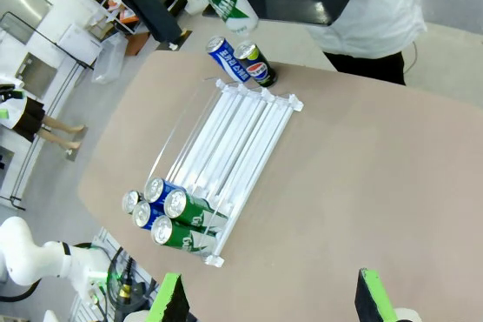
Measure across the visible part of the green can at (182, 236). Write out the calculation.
True span ≈ 4.1 cm
Opposite edges: (178, 248), (187, 227)
Span in the image = √((187 - 178)² + (248 - 227)²) = 23 px
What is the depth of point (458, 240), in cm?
44.4
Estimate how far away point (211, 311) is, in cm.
59.2
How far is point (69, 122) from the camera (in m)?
3.22
